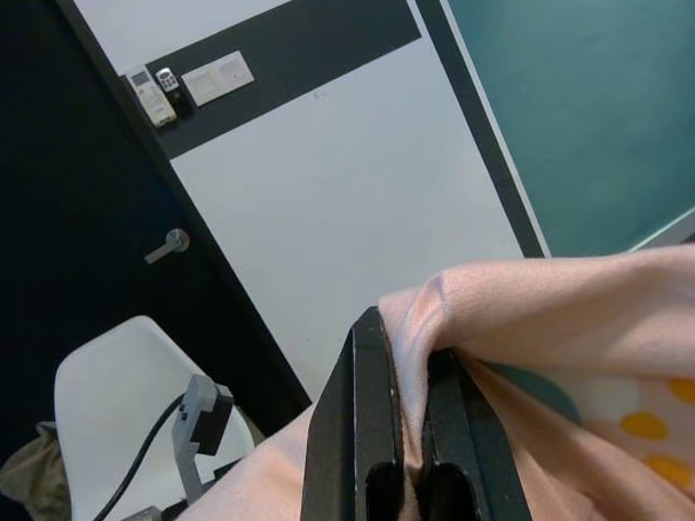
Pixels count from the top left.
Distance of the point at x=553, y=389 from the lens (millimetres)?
99 millimetres.
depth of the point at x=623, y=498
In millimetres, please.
99 millimetres.
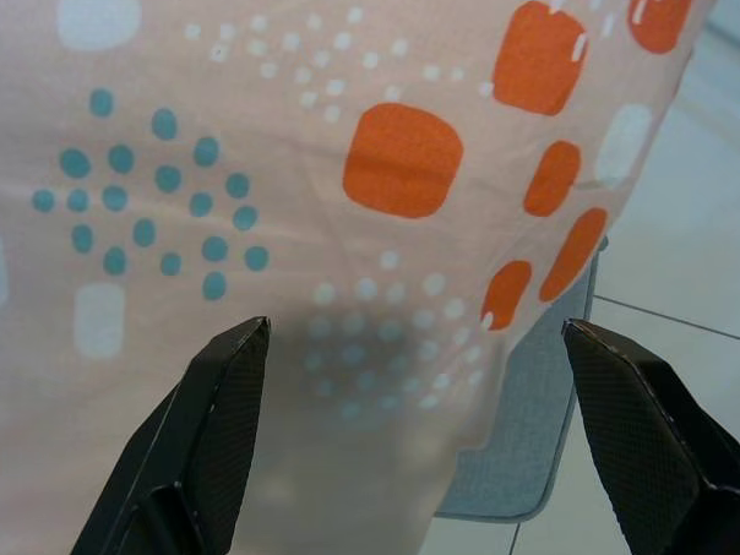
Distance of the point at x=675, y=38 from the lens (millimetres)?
181 millimetres.
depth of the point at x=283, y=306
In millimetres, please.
162 millimetres.
